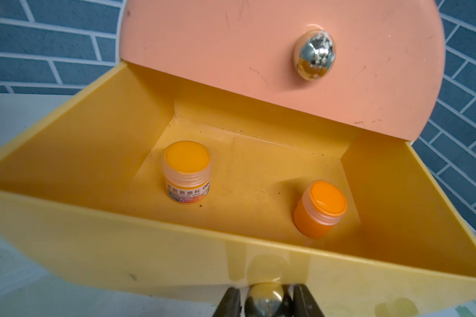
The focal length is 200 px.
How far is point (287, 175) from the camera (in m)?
0.198
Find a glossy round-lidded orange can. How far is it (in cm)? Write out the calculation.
Location: (322, 206)
Edges: (301, 232), (336, 187)
Span in pixels = √((336 - 301)² + (232 - 187)²) = 57 px
Real span ≈ 4.3 cm
Distance from the camera = focal length · real span / span in pixels = 200 · 4.3 / 57 = 15.1 cm
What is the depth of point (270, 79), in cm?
12.3
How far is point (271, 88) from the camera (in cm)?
12.6
